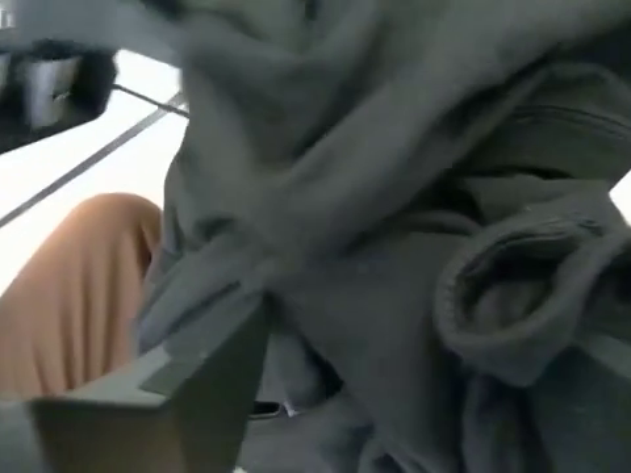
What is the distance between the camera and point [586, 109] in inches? approximately 4.2 inches
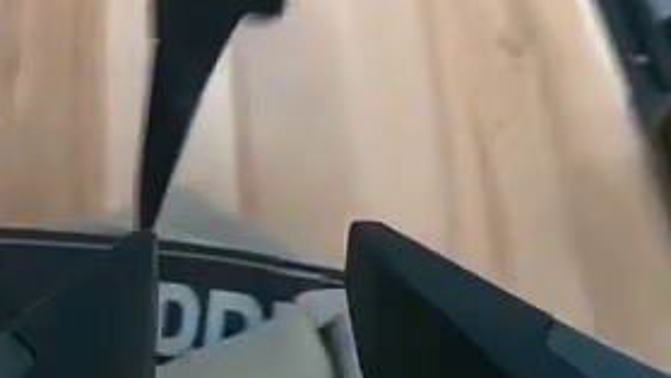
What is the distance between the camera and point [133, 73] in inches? approximately 12.1 inches
